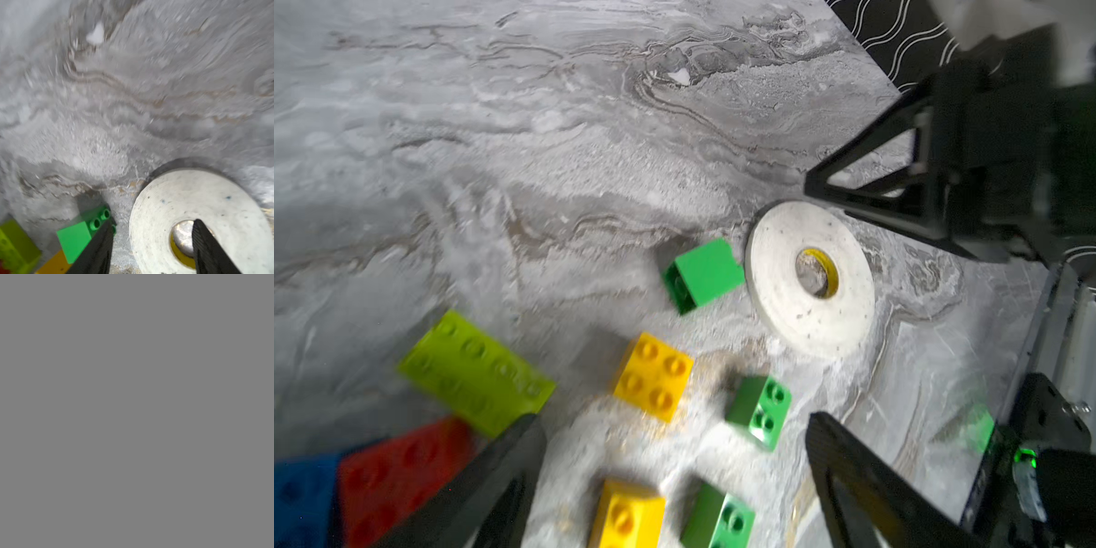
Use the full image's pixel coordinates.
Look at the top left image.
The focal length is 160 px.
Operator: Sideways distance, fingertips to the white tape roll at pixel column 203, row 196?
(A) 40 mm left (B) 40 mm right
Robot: B
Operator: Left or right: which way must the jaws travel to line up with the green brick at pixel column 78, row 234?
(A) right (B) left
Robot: B
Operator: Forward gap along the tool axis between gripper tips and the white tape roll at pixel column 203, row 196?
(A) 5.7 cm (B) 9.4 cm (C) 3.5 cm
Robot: C
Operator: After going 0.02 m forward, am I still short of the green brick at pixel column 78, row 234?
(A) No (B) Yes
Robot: B
